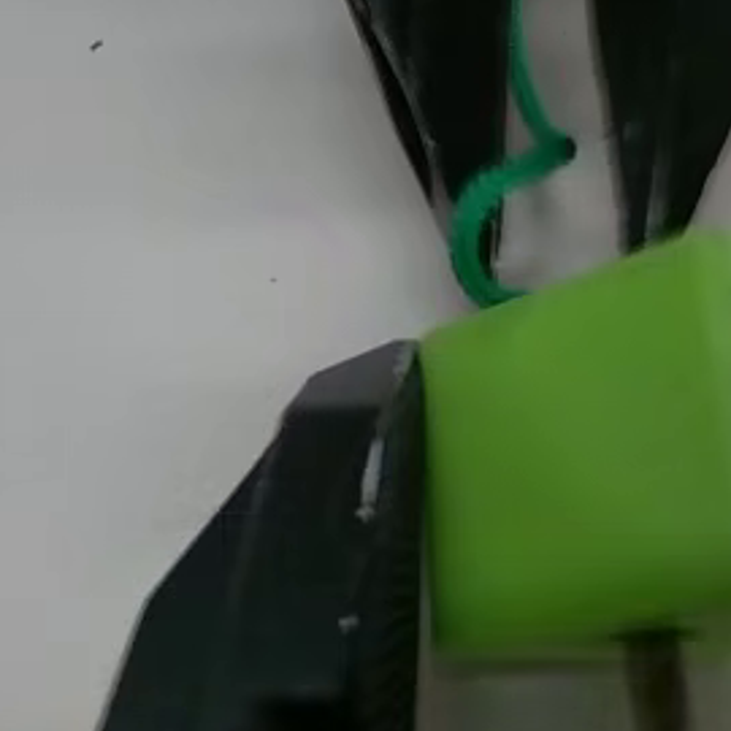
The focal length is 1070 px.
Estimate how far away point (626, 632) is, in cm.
7.9
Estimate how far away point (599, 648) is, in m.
0.083
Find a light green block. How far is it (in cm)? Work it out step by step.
Pixel: (610, 450)
Opposite edges: (576, 277), (622, 640)
Size in the image = sqrt((622 - 576)**2 + (640 - 277)**2) = 366 px
Real size ~ 2.8 cm
Distance from the camera = focal length * real size / size in the image = 1070 * 2.8 / 366 = 8.2 cm
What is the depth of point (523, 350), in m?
0.087
